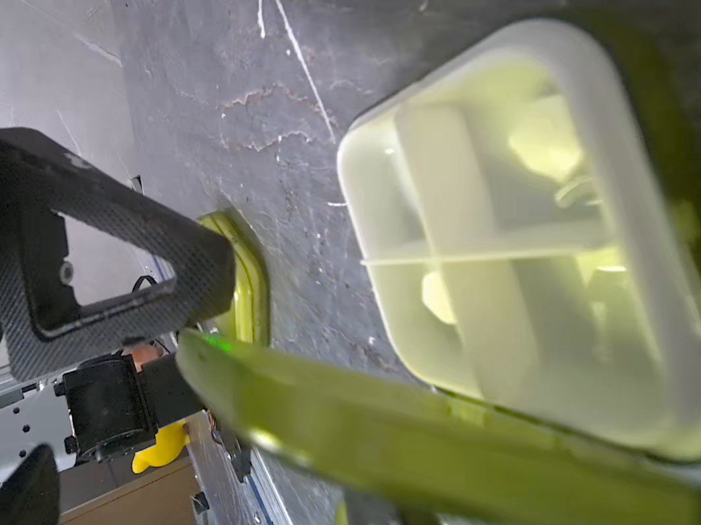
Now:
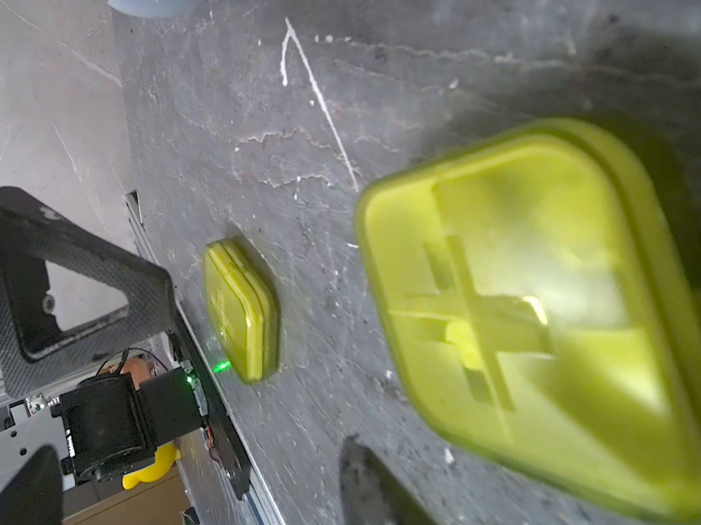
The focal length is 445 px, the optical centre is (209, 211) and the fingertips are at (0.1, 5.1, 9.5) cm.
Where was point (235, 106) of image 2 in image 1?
[219, 68]
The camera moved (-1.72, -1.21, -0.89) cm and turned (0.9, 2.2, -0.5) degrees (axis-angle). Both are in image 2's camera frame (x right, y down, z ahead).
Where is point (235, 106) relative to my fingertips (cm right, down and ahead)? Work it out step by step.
Match in image 1: (219, 68)
Lens distortion: small
Corrected for the turn = (219, 68) rotated by (-0.9, -2.2, 0.5) degrees = (203, 76)
Parallax in x = 203 - 235 = -32 px
Pixels from centre = 203 - 209 = -6 px
Depth = (focal length * move right - pixels from centre * move ahead) / parallax = (445 * (-1.72) - (-6) * (-0.89)) / (-32) = (-765.4 - 5.34) / (-32) = -770.74 / (-32) = 24.1 cm
Right of the camera: about 1.4 cm
Down from the camera: about -5.3 cm
From the fingertips = (right, down, depth) - fingertips = (1.4, -5.3, 24.1) - (0.1, 5.1, 9.5) = (1.3, -10.4, 14.6) cm
If I closed now, would that point be between the fingertips? no
